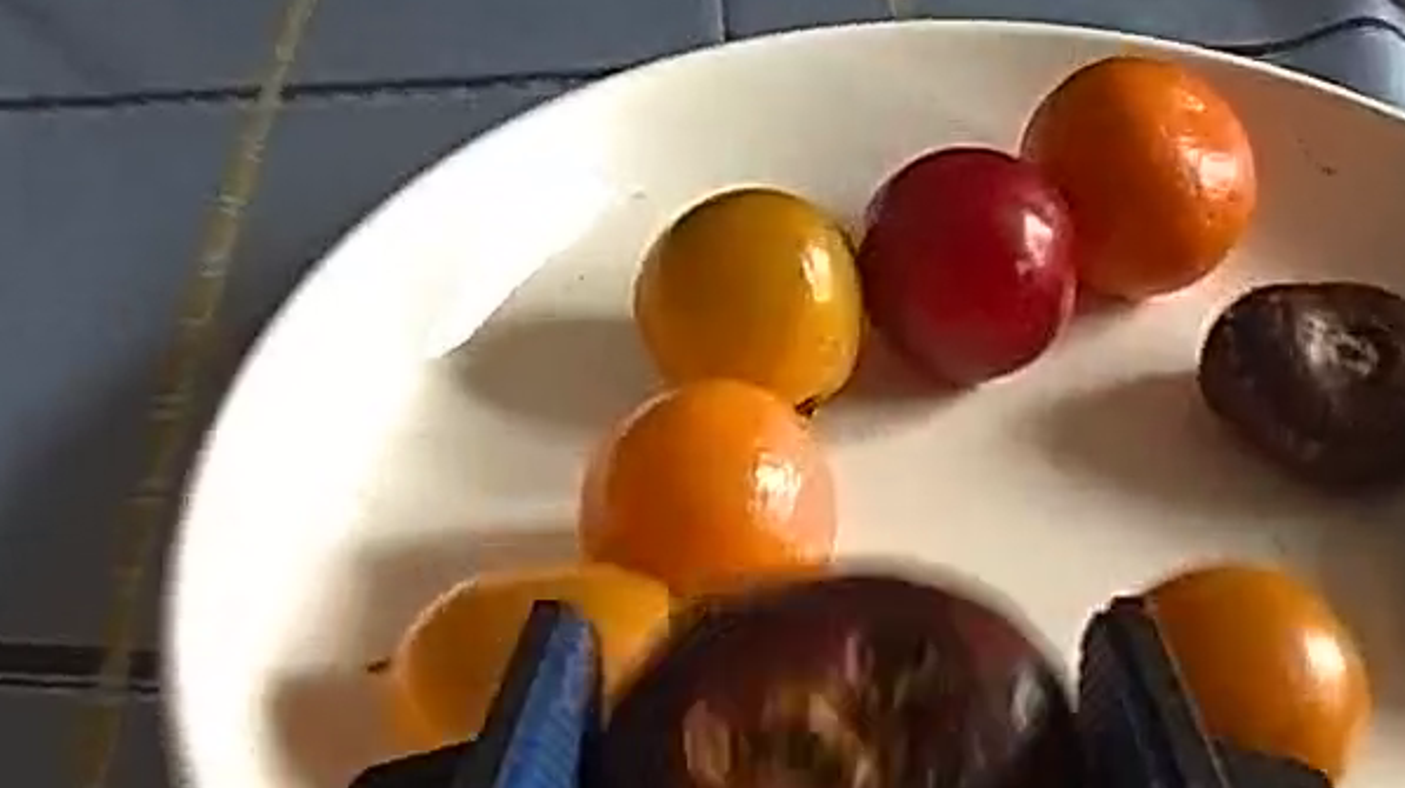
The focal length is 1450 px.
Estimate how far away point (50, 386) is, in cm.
24.5
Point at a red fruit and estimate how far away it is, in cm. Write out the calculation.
Location: (968, 259)
Edge pixels: (955, 149), (981, 383)
Apparent span = √((981 - 955)² + (383 - 149)²) = 235 px
True span ≈ 3.9 cm
Distance from the camera = focal length · true span / apparent span = 1450 · 3.9 / 235 = 24.1 cm
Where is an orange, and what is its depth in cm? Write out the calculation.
Location: (1152, 165)
Edge pixels: (1098, 61), (1196, 277)
Apparent span = √((1196 - 1098)² + (277 - 61)²) = 237 px
True span ≈ 4.3 cm
Distance from the camera = focal length · true span / apparent span = 1450 · 4.3 / 237 = 26.3 cm
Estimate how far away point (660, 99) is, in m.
0.27
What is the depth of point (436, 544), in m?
0.21
